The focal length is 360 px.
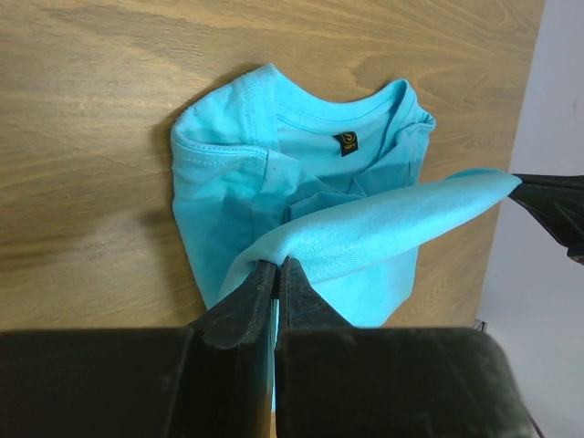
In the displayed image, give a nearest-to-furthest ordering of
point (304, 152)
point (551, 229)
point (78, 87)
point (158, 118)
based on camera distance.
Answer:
point (78, 87), point (158, 118), point (304, 152), point (551, 229)

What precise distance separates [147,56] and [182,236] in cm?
8.5

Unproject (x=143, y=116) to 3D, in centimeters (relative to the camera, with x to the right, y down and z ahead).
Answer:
(-6.7, -4.8, 15.8)

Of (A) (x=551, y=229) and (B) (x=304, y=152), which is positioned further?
(A) (x=551, y=229)

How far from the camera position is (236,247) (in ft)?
0.65

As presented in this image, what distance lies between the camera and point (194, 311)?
20.5 cm

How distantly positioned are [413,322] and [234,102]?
41.4cm

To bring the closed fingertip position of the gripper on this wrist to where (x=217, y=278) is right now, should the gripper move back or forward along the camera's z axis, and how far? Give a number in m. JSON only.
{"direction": "forward", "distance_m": 0.044}

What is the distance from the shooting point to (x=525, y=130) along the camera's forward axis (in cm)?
67.4

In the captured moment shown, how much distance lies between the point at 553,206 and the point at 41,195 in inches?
13.39

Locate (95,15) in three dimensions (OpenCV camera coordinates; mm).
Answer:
(-77, -80, 136)

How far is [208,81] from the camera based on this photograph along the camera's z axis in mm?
177

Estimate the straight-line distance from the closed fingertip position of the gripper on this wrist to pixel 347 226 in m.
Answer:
0.04

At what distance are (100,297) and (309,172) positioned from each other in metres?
0.14

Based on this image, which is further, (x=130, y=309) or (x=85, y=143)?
(x=130, y=309)

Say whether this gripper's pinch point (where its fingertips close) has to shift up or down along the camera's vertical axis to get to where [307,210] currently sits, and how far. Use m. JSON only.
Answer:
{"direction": "up", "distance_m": 0.025}

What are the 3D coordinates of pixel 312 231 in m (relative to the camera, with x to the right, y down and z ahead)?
(0.008, 0.003, 0.154)

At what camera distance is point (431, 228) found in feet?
0.66

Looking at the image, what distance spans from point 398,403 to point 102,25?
16.6 centimetres

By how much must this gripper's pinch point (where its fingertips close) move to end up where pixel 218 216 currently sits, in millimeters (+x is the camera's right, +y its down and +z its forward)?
(-34, -20, 38)

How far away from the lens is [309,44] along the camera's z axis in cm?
22.2

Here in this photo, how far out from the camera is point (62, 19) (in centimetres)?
12.9

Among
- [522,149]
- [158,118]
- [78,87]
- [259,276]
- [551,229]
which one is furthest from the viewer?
[522,149]

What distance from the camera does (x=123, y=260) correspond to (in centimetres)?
16.7

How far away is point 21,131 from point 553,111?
784mm

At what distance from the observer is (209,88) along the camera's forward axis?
179 mm
